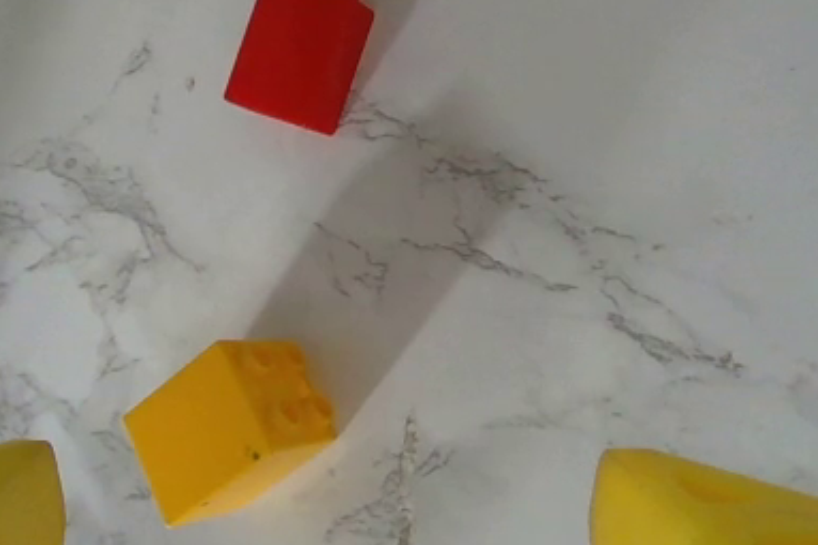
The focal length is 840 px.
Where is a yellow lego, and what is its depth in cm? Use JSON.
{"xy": [240, 415], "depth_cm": 20.5}
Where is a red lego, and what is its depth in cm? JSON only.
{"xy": [295, 67], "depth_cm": 23.5}
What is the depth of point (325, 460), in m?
0.227
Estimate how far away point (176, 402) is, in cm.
21.6
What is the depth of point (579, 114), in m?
0.208
